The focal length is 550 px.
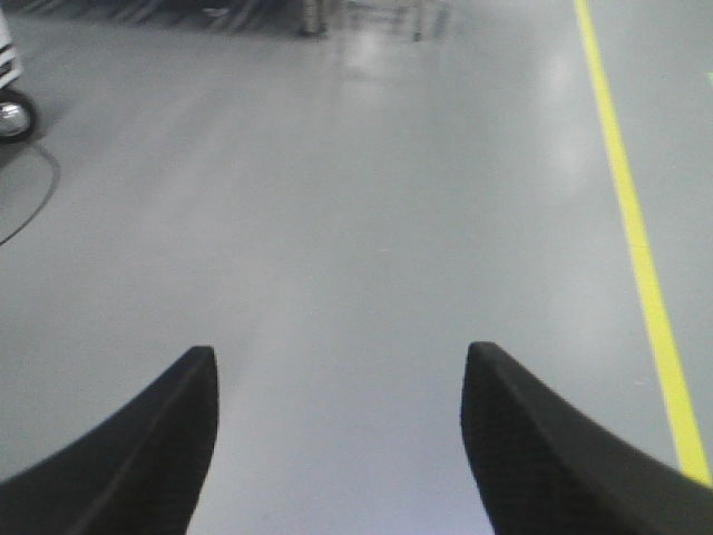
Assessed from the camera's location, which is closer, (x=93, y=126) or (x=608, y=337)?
(x=608, y=337)

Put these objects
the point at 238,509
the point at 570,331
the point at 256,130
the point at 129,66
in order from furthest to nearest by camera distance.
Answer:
1. the point at 129,66
2. the point at 256,130
3. the point at 570,331
4. the point at 238,509

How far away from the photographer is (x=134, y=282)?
4.852 feet

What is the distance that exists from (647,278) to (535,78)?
1.217m

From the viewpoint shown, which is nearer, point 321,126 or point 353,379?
point 353,379

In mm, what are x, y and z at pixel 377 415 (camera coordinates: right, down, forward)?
(73, 375, 1200)

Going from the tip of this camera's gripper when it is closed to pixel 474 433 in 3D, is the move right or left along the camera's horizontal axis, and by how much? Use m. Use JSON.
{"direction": "right", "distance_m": 0.027}

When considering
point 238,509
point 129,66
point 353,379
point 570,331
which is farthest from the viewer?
point 129,66

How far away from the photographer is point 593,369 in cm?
130.4

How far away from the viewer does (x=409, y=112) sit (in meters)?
2.205

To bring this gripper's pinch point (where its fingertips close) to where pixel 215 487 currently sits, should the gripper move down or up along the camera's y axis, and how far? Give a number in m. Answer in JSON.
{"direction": "down", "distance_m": 0.446}

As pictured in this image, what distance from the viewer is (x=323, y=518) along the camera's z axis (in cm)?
104.0

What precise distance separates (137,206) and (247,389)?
787 millimetres

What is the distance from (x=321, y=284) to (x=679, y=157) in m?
1.428

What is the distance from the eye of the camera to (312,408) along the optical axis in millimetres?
1208

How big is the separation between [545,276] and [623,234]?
340mm

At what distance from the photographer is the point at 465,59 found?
2.574 meters

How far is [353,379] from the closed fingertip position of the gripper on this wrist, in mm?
1180

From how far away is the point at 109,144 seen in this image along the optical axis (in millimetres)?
2002

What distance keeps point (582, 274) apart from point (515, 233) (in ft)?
0.738

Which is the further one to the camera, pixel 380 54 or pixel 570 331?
pixel 380 54

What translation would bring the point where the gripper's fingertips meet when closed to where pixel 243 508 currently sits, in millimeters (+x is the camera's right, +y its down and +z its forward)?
(-190, 474, 928)

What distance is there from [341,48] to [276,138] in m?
0.849

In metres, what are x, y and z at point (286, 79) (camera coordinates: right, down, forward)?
(-0.248, -0.716, 2.409)

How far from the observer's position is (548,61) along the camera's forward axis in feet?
8.410

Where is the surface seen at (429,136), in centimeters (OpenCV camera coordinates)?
(32.3, -40.1, 206.6)

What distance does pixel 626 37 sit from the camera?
2.777 meters
